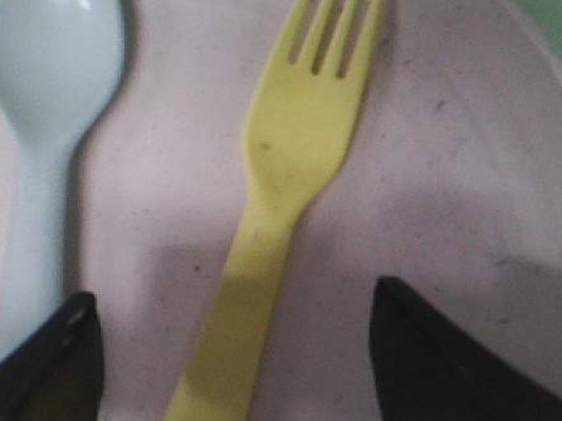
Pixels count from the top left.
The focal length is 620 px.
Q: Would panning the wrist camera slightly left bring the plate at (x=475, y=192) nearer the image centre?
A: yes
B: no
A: B
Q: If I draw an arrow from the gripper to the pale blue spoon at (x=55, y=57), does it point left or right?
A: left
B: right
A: A
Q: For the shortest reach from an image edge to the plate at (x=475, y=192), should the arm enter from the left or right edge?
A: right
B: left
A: A
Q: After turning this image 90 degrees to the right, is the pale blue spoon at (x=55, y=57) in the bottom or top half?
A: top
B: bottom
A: A
